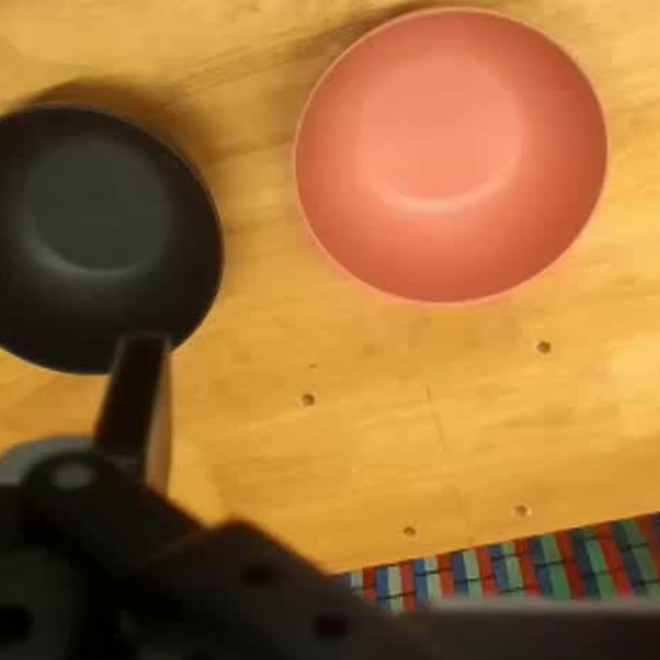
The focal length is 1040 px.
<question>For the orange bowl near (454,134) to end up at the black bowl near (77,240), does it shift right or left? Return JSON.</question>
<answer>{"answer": "left"}</answer>
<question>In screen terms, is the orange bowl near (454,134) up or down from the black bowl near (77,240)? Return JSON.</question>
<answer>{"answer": "up"}</answer>
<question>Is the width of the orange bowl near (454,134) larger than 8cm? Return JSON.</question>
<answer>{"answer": true}</answer>
